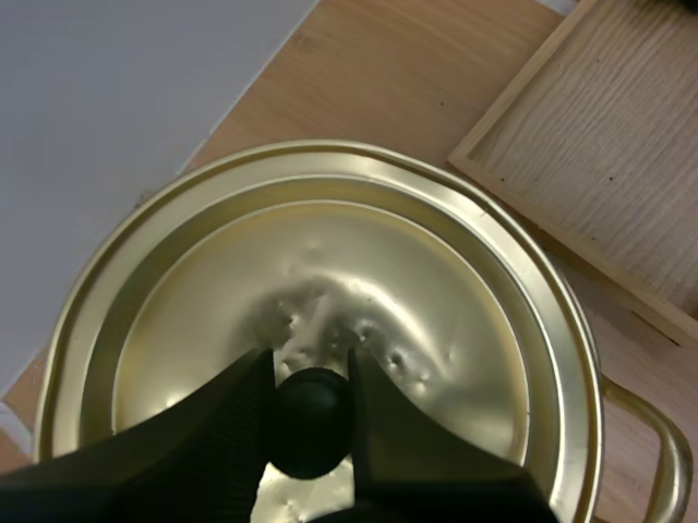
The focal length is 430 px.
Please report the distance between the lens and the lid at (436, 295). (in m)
About 0.14 m.
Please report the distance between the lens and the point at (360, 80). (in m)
About 0.28 m.
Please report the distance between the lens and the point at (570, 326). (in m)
About 0.13 m.
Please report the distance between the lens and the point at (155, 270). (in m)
About 0.14 m.
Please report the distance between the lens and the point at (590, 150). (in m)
About 0.24 m.
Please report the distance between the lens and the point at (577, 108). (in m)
About 0.24 m.
